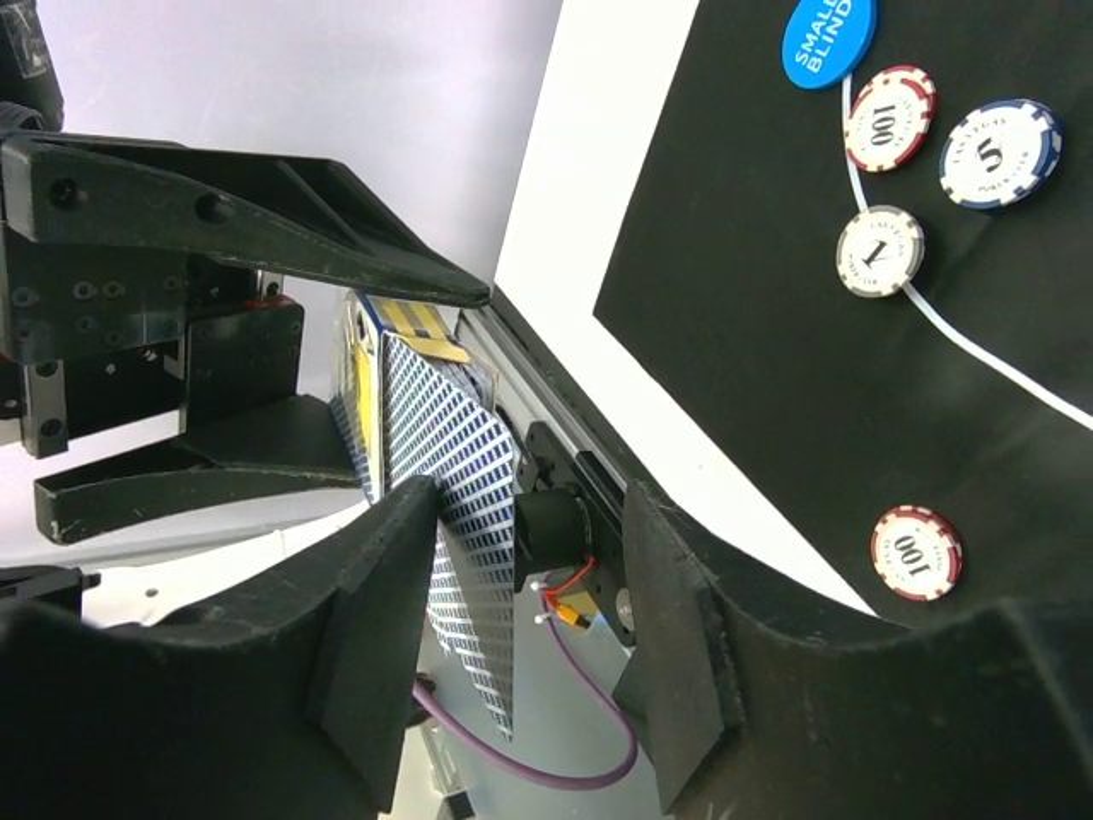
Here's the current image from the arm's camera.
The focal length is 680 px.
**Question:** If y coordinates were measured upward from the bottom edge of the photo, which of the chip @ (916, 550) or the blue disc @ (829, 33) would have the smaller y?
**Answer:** The chip.

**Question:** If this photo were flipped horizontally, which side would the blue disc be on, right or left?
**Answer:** Left.

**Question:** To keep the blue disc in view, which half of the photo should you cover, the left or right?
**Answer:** Left.

